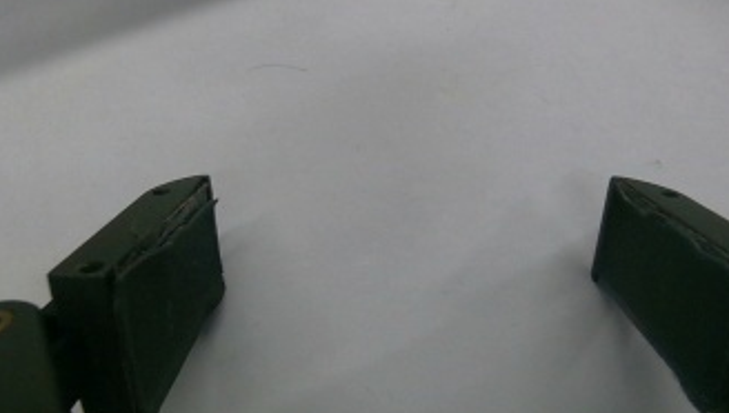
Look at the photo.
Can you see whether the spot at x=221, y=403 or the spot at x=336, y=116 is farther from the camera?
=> the spot at x=336, y=116
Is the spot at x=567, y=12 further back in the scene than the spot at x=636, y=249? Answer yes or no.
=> yes
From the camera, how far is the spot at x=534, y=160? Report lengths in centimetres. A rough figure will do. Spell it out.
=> twelve centimetres
